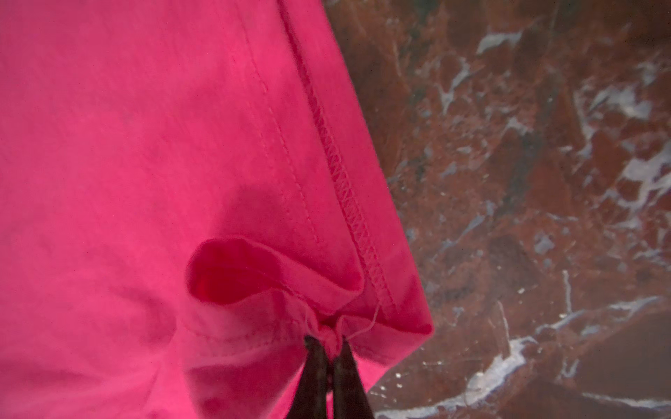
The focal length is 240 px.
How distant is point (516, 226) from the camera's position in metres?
0.093

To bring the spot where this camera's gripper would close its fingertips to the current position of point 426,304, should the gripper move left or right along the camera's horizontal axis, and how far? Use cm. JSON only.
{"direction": "right", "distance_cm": 4.1}

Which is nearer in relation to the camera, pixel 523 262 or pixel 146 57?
pixel 146 57

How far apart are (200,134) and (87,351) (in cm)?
9.3

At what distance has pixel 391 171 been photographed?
8.7 centimetres

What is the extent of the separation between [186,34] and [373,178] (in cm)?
7.4

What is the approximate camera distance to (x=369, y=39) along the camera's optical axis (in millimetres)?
78

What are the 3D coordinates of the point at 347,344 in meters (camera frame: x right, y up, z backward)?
(0.007, -0.045, -0.085)

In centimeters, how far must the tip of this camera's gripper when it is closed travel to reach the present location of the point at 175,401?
6.8

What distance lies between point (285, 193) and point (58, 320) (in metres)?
0.101

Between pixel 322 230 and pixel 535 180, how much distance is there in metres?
0.083

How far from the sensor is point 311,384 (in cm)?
6.7

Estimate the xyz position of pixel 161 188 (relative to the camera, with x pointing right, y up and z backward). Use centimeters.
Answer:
(-5.9, 0.8, -8.3)

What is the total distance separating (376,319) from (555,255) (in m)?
0.077

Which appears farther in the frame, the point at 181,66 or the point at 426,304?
the point at 426,304

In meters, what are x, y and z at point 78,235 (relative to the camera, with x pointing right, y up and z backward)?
(-0.091, -0.009, -0.086)

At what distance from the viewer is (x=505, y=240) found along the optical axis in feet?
0.308

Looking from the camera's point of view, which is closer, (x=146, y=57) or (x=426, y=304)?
(x=146, y=57)

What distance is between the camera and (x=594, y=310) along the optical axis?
102 millimetres

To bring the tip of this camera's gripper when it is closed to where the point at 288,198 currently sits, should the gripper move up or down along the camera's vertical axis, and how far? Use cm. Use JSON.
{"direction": "up", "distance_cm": 5.4}

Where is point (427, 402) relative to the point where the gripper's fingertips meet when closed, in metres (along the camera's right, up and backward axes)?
(0.048, -0.033, -0.015)

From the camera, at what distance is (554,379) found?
0.109 meters

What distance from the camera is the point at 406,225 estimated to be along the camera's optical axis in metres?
0.091

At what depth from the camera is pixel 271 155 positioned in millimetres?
82
